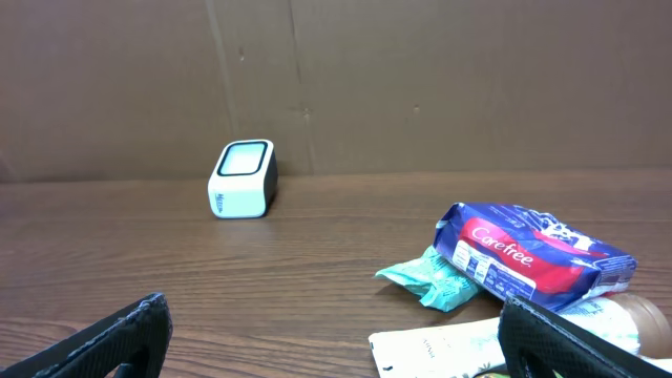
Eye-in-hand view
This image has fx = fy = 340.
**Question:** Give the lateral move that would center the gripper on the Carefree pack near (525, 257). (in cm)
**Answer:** Just about 15 centimetres right.

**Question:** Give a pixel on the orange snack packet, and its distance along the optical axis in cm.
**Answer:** There isn't an orange snack packet in this view.

